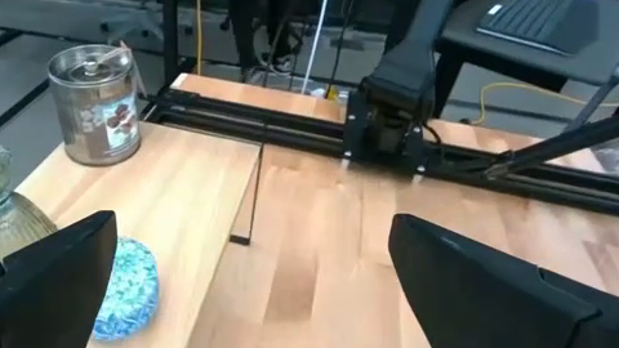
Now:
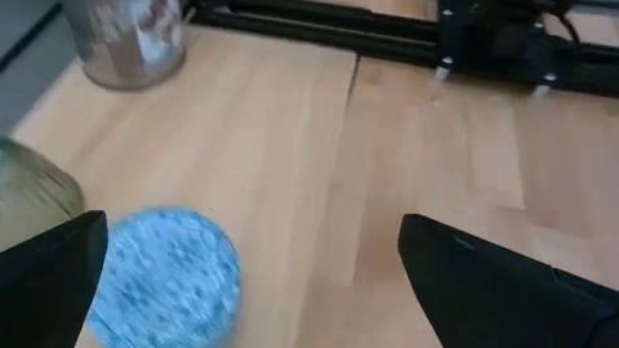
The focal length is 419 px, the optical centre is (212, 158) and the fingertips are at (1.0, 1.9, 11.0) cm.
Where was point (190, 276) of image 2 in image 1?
[125, 273]
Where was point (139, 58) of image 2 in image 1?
[107, 144]
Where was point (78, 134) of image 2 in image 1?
[58, 196]
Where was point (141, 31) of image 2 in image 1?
[108, 126]
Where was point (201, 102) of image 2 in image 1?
[149, 177]
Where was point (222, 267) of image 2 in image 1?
[146, 269]
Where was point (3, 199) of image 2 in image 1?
[6, 233]
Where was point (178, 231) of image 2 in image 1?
[120, 250]
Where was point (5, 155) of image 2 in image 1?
[13, 203]
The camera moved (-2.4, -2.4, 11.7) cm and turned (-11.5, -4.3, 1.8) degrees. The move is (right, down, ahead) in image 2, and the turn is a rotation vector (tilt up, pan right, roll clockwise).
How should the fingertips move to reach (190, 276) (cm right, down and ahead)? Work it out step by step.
Same point in image 1: (125, 273)
Lens distortion: small
With the camera's turn undone = (125, 273) rotated by (11.5, 4.3, -1.8) degrees = (162, 187)
Shift in y = 187 - 276 = -89 px
Pixels from centre = 187 - 158 = 29 px
Depth = (focal length × move down - pixels from centre × move ahead) / shift = (419 × (-2.4) - 29 × 11.7) / (-89) = (-1005.6 - 339.3) / (-89) = -1344.9 / (-89) = 15.1 cm
Right of the camera = (x - centre x) × depth / focal length = (190 - 212) × 15.1 / 419 = -0.8 cm
Down from the camera = (y - centre y) × depth / focal length = (276 - 158) × 15.1 / 419 = 4.3 cm
From the fingertips = (right, down, depth) - fingertips = (-0.8, 4.3, 15.1) - (1.0, 1.9, 11.0) = (-1.8, 2.4, 4.1) cm
Between the fingers? no
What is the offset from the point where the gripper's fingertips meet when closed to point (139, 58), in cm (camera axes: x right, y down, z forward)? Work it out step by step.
Same point in image 1: (107, 144)
Lens distortion: small
With the camera's turn undone = (107, 144) rotated by (11.5, 4.3, -1.8) degrees = (136, 62)
Shift in y = 62 - 58 = 4 px, too small to triangulate
Depth ≈ 26.6 cm
Right of the camera = (x - centre x) × depth / focal length = (139 - 212) × 26.6 / 419 = -4.6 cm
Down from the camera = (y - centre y) × depth / focal length = (58 - 158) × 26.6 / 419 = -6.3 cm
From the fingertips = (right, down, depth) - fingertips = (-4.6, -6.3, 26.6) - (1.0, 1.9, 11.0) = (-5.6, -8.2, 15.6) cm
Between the fingers? no
